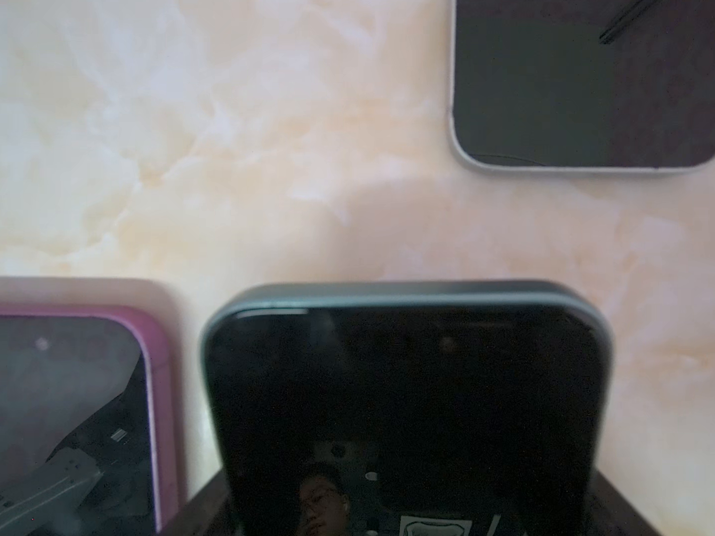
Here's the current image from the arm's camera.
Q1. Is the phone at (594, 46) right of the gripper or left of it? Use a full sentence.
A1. Relative to my fingers, the phone at (594, 46) is on my right.

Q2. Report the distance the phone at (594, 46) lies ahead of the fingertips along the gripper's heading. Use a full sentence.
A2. The remaining forward travel before the fingers are even with the phone at (594, 46) is 26 millimeters.

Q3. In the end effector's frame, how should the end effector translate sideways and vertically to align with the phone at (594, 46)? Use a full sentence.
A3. In the gripper's frame, pointing the fingers straight at the phone at (594, 46) calls for a shift of 45 millimeters right and 93 millimeters up.

